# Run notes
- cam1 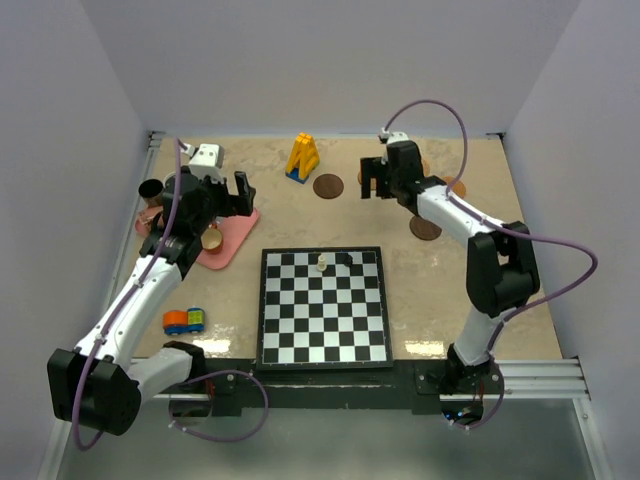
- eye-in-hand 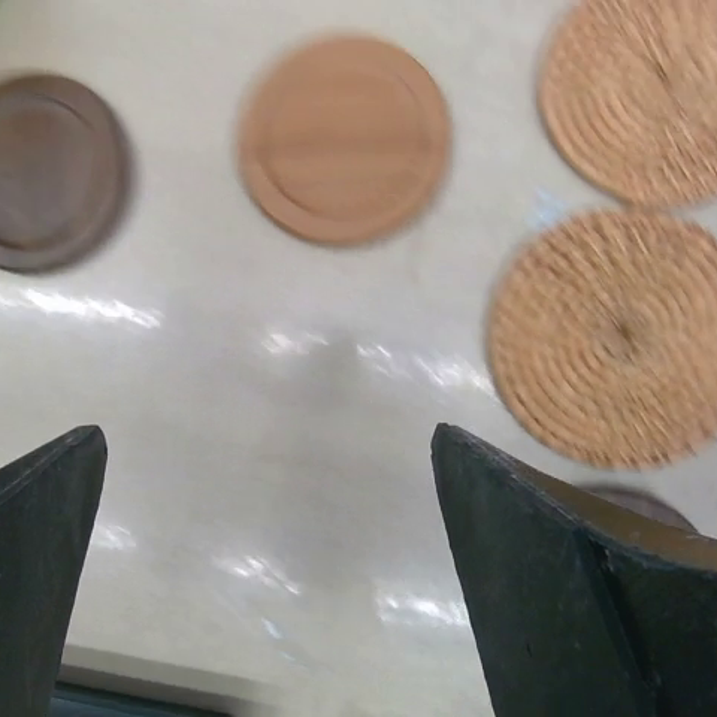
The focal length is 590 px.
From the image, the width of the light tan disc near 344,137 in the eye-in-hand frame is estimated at 9.0 cm.
